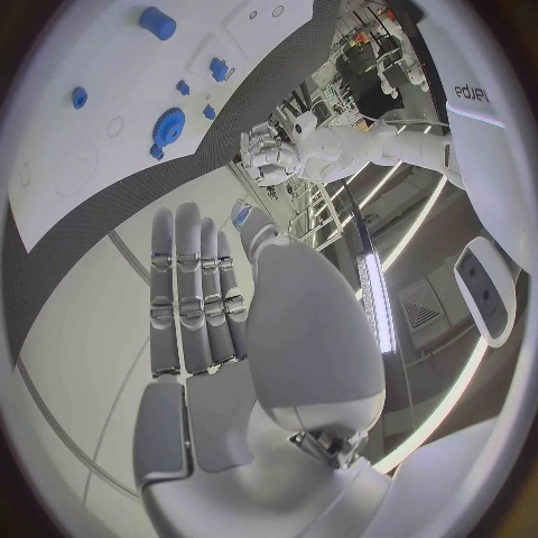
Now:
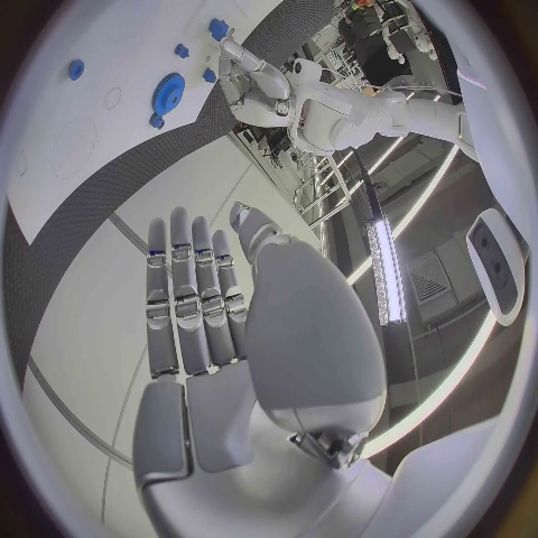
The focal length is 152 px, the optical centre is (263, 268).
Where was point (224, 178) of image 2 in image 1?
[220, 207]
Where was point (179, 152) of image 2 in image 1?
[178, 181]
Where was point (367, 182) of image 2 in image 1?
[357, 216]
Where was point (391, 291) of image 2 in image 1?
[381, 322]
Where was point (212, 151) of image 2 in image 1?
[210, 180]
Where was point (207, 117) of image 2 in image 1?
[206, 150]
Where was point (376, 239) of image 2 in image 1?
[365, 272]
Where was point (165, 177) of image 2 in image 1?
[163, 200]
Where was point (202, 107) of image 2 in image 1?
[201, 140]
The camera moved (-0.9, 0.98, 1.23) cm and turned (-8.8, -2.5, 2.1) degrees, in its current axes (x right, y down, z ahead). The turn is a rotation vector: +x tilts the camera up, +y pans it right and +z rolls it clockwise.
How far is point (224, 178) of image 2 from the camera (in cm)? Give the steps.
In image 1: (220, 207)
Lens distortion: too large to triangulate
Estimated depth ~ 125.1 cm
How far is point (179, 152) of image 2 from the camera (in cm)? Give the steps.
In image 1: (178, 181)
Lens distortion: too large to triangulate
Estimated depth ~ 38.1 cm
